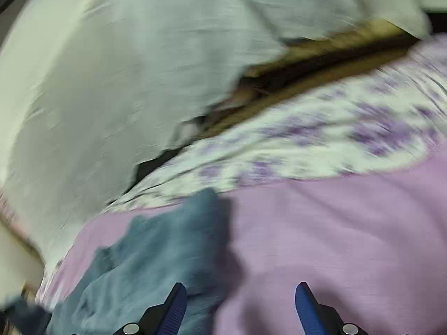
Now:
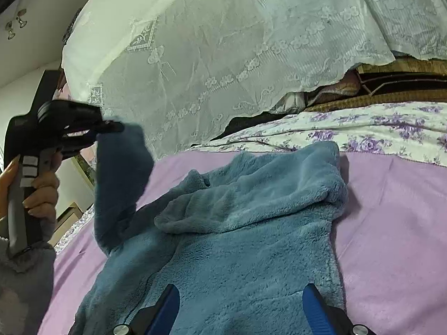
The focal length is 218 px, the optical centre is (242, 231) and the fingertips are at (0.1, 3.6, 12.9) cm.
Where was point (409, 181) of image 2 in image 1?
[307, 219]
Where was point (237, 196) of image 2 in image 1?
[124, 287]
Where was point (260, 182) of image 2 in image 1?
[140, 266]
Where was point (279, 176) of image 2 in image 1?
[156, 253]
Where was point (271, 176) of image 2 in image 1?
[149, 256]
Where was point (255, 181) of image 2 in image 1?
[136, 265]
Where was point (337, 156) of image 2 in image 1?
[210, 209]
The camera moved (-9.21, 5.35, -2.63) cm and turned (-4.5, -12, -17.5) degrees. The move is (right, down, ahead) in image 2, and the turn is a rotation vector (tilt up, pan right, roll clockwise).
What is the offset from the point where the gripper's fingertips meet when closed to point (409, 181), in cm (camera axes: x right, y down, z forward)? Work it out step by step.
Match in image 1: (307, 219)
Lens distortion: too large to triangulate
Estimated depth ≈ 17.8 cm
Right of the camera ≈ 17.9 cm
Down from the camera ≈ -5.4 cm
From the fingertips = (right, down, depth) - fingertips = (17.9, -5.4, 17.8) - (0.1, 3.6, 12.9) = (17.8, -9.0, 4.9) cm
Would the fingertips close on that exact spot? no
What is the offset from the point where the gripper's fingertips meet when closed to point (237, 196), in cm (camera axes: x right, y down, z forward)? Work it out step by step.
Match in image 1: (124, 287)
Lens distortion: too large to triangulate
Estimated depth ≈ 27.6 cm
Right of the camera = (x - centre x) × depth / focal length = (237 - 242) × 27.6 / 218 = -0.6 cm
Down from the camera = (y - centre y) × depth / focal length = (196 - 231) × 27.6 / 218 = -4.4 cm
From the fingertips = (right, down, depth) - fingertips = (-0.6, -4.4, 27.6) - (0.1, 3.6, 12.9) = (-0.7, -8.0, 14.7) cm
Would the fingertips close on that exact spot? no
